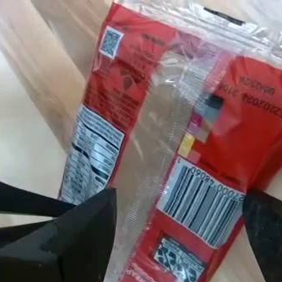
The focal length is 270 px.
[request] how do i move the hand so it points straight at the bag at (195, 152), left/right and up/down
Report lengths in millimetres. Answer in JSON. Count right and down as positive.
[reply] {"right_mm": 7, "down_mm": -16}
[request] What distance separates the bag at (195, 152) from the camera (millimetres)? Answer in JSON.
[reply] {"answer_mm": 113}
